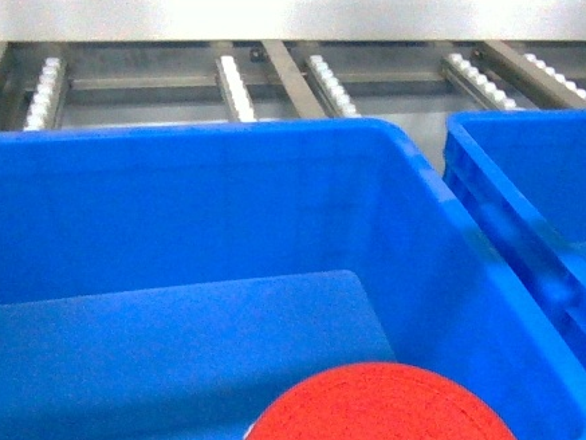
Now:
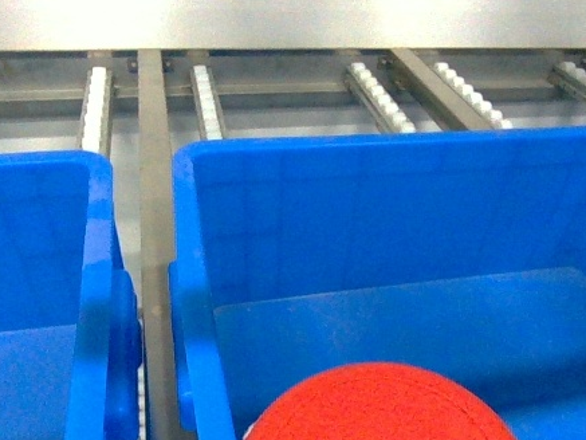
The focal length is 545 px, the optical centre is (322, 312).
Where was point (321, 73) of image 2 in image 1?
[420, 63]
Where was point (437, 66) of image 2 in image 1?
[526, 57]
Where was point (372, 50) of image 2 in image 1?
[465, 42]
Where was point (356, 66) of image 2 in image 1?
[454, 57]
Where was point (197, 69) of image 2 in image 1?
[315, 58]
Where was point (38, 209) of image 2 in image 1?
[335, 167]
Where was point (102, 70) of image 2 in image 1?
[231, 59]
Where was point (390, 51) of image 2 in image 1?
[484, 43]
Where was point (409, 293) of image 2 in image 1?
[581, 249]
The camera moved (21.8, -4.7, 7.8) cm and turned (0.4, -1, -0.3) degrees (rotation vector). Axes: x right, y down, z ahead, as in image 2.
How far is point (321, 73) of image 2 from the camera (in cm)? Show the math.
Same point in image 1: (420, 63)
Lens distortion: small
Corrected for the turn = (420, 63) rotated by (-0.4, 1, 0.3) degrees = (431, 67)
Parallax in x = 431 − 321 = 110 px
Pixels from centre = 431 − 322 = 109 px
Depth = (focal length × move right − pixels from centre × move ahead) / parallax = (545 × 21.8 − 109 × 7.8) / 110 = (11881 − 850.2) / 110 = 11030.8 / 110 = 100.3 cm
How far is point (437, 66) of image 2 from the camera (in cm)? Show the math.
Same point in image 1: (526, 57)
Lens distortion: small
Corrected for the turn = (526, 57) rotated by (-0.4, 1, 0.3) degrees = (538, 61)
Parallax in x = 538 − 437 = 101 px
Pixels from centre = 538 − 322 = 216 px
Depth = (focal length × move right − pixels from centre × move ahead) / parallax = (545 × 21.8 − 216 × 7.8) / 101 = (11881 − 1684.8) / 101 = 10196.2 / 101 = 101.0 cm
